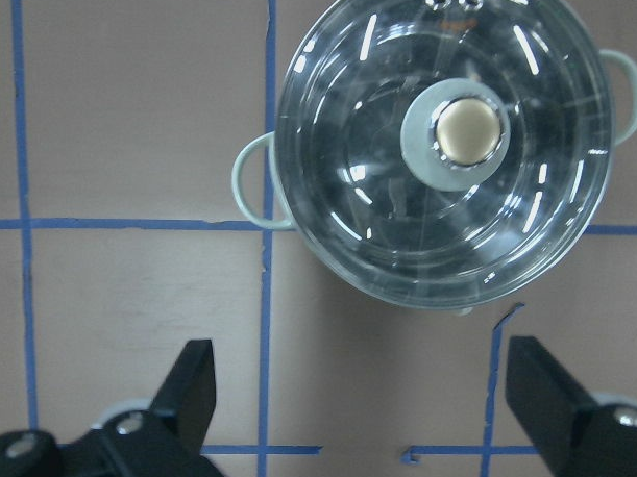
* **the spot at pixel (297,84) distance from lens:** 0.34 m
* **measured depth of the spot at pixel (99,346):** 0.50 m
* **the spot at pixel (188,3) range from camera:** 0.45 m
* **real distance the spot at pixel (480,198) to the spot at pixel (297,84):** 0.20 m
